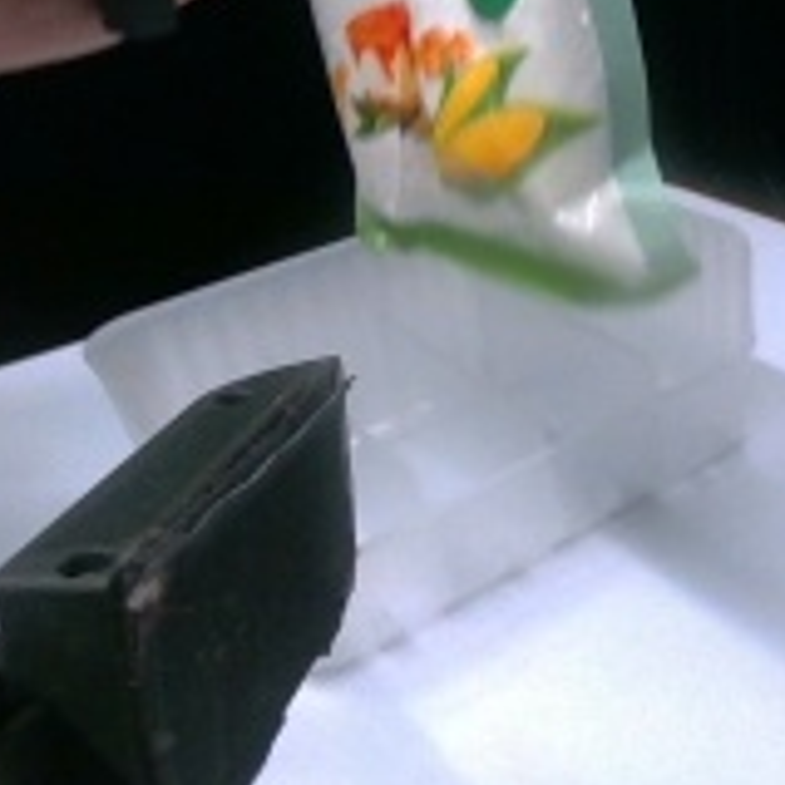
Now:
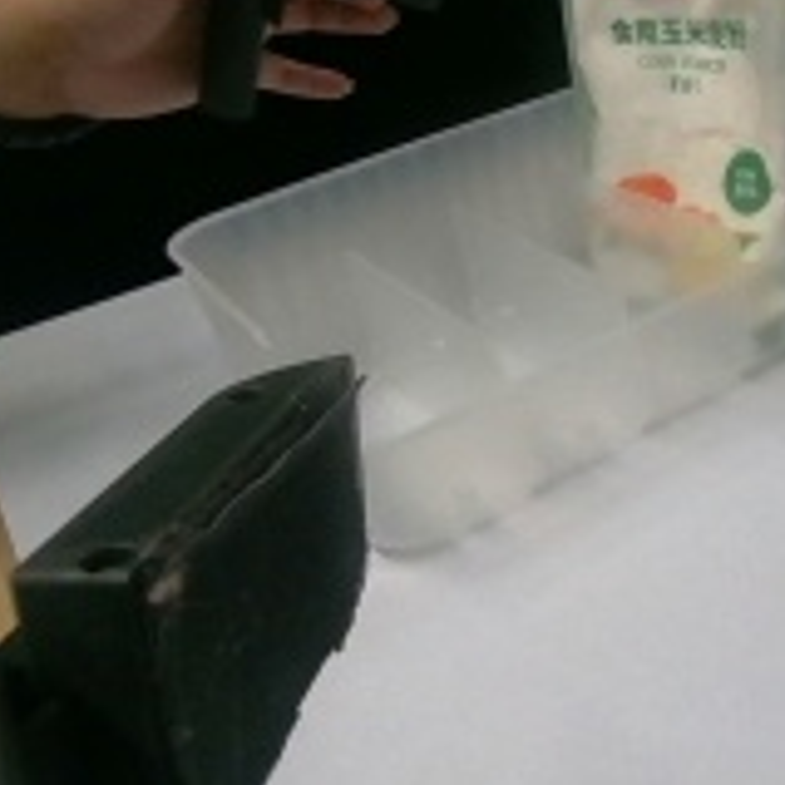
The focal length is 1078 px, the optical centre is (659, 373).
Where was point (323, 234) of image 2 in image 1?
[241, 333]
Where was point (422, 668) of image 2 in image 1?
out of view
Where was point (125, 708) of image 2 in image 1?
on the gripper
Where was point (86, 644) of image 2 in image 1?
on the gripper
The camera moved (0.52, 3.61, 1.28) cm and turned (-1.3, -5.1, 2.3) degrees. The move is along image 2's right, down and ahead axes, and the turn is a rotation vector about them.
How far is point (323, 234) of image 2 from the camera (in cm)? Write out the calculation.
In image 1: (241, 333)
Lens distortion: small
Corrected for the turn = (241, 333) rotated by (1.3, 5.1, -2.3) degrees = (346, 324)
Shift in y = 324 − 234 = 90 px
Pixels from centre = 324 − 373 = -49 px
Depth = (focal length × move down − pixels from centre × move ahead) ÷ shift = (1078 × 3.61 − (-49) × 1.28) ÷ 90 = (3891.58 − (-62.72)) ÷ 90 = 3954.3 ÷ 90 = 43.9 cm
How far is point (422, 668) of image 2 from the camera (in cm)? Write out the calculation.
In image 1: out of view, so can't triangulate
Depth by eye ≈ 31.6 cm
